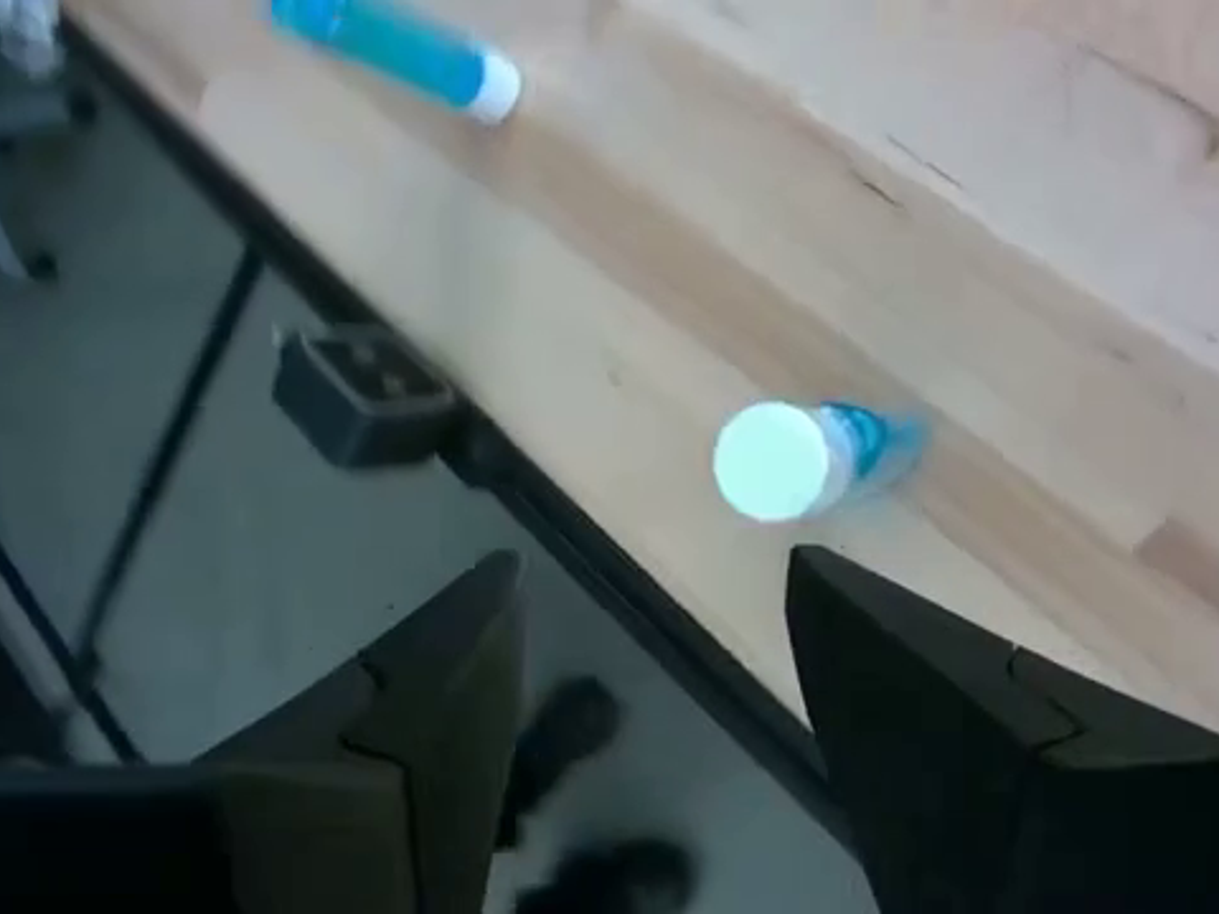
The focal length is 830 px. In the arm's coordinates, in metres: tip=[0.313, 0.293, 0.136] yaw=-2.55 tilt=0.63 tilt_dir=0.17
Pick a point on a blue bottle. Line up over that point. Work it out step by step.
Blue bottle: pixel (793, 458)
Spot straight below the gripper: (806, 522)
Error right in the image ≈ -0.002 m
Error up in the image ≈ 0.011 m
Image right, in the arm's axes = (cos(yaw), sin(yaw)) = (cos(-2.55), sin(-2.55)) = (-0.830, -0.558)
Image up, in the arm's axes = (-sin(yaw), cos(yaw)) = (0.558, -0.830)
Move = error right · image right + error up · image up = -0.002 · (-0.830, -0.558) + 0.011 · (0.558, -0.830) = (0.008, -0.008) m
New position = tip + move = (0.313, 0.293) + (0.008, -0.008) = (0.321, 0.285) m
Distance to move = √(0.008² + (-0.008)²) = 0.011 m
Lined up to begin with (within 0.02 m)? 0.011 < 0.02, so yes
